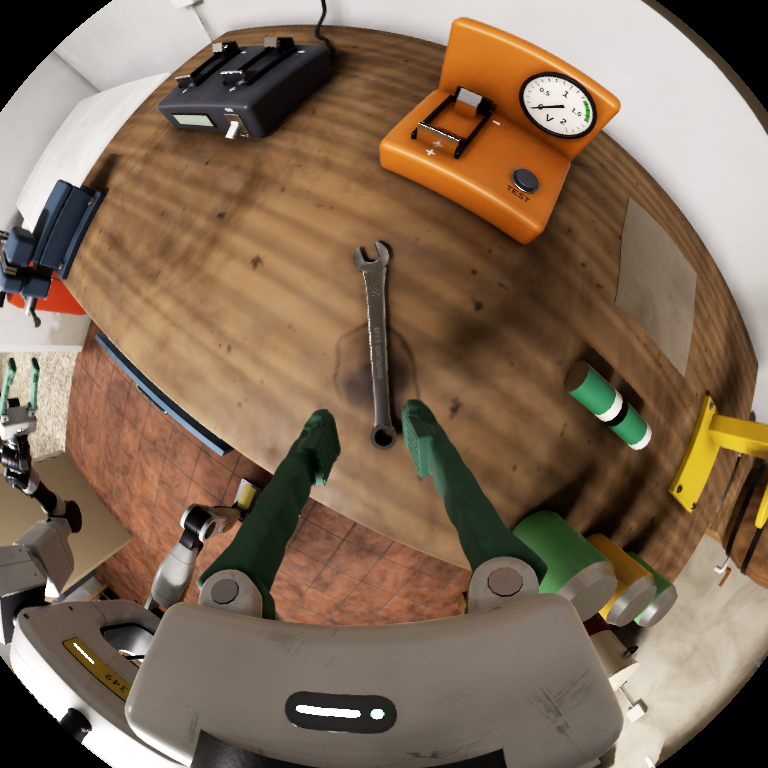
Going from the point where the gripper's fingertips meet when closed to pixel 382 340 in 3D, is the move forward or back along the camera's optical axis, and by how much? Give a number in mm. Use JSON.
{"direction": "forward", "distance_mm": 49}

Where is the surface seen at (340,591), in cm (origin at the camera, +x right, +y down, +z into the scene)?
(-22.6, 107.8, 118.7)

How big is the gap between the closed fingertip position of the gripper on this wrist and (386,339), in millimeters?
85

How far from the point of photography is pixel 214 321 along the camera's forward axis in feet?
0.748

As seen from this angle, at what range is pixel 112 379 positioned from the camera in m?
1.116

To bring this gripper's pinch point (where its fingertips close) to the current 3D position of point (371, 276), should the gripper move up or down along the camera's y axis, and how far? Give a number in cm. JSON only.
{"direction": "up", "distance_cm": 11.6}

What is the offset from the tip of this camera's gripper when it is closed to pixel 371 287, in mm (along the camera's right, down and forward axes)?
(-2, -106, 46)

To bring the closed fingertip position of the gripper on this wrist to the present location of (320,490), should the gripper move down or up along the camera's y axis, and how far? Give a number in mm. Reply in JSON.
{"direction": "down", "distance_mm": 67}

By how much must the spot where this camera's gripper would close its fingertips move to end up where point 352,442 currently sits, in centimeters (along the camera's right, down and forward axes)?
(-1.8, 2.1, 6.1)

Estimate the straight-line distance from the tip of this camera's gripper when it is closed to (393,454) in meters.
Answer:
0.071

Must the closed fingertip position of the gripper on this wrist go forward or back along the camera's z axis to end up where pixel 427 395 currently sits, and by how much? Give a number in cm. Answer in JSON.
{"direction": "forward", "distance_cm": 5.8}

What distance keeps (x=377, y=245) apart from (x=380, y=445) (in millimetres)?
166

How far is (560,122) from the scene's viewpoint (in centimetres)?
14.0

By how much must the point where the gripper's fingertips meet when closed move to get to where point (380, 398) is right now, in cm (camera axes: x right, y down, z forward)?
(0.6, -1.7, 5.1)

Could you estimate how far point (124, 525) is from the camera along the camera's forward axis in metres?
1.185

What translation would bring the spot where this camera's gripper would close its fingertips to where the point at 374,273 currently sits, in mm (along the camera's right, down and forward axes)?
(1, -119, 46)

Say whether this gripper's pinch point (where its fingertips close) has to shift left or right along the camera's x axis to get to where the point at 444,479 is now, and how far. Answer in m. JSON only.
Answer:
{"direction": "right", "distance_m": 0.033}

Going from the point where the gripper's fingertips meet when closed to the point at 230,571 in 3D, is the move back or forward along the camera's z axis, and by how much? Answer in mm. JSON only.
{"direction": "back", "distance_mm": 111}
